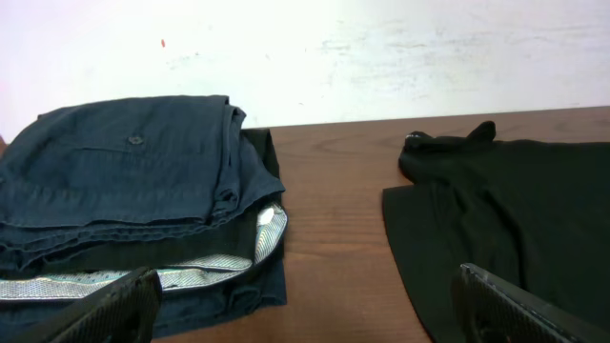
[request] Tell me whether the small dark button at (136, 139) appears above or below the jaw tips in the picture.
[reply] Above.
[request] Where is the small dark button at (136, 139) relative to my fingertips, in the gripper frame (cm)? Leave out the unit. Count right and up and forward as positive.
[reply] -17.8, -3.9, 23.2
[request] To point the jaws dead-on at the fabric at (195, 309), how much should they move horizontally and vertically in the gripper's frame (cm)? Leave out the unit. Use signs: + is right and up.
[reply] -9.3, -14.5
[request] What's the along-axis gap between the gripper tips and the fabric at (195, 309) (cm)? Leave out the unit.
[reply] 11.0
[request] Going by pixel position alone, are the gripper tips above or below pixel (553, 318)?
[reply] Above.
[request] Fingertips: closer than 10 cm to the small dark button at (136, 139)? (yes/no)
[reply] No.
